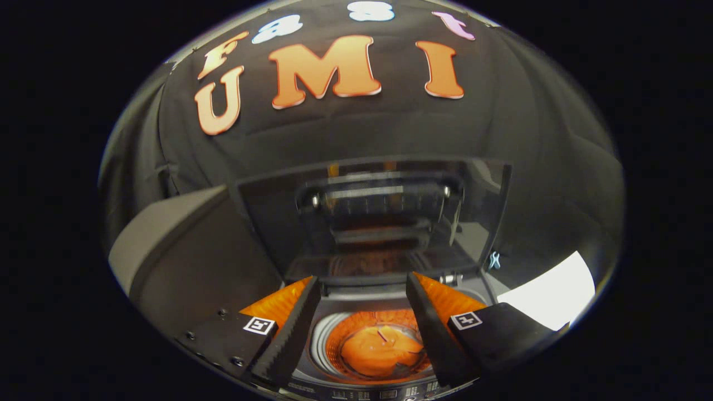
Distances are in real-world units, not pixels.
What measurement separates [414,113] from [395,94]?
0.321ft

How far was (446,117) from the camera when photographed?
1.657 ft

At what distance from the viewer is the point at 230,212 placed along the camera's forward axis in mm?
246

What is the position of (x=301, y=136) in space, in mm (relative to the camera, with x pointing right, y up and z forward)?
(-201, 283, 562)

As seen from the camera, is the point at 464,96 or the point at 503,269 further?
the point at 503,269

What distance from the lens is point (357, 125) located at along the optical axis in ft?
1.767

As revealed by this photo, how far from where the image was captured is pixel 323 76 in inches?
17.29

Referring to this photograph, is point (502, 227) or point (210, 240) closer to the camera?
point (210, 240)

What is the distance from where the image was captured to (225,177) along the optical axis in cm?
66.0

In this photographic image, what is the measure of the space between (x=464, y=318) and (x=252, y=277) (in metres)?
0.330

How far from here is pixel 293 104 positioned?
500 millimetres

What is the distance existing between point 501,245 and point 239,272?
1.198 metres

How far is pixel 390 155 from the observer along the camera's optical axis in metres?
0.590

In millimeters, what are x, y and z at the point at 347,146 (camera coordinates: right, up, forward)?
(-43, 237, 578)

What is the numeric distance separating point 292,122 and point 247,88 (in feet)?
0.951

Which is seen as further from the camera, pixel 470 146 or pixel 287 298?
pixel 470 146

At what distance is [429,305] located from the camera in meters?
0.095

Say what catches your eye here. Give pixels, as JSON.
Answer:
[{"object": "white sheet", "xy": [551, 295]}, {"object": "orange clothes", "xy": [379, 351]}, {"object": "top-loading washing machine", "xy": [189, 262]}, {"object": "washing machine lid", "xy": [373, 217]}]
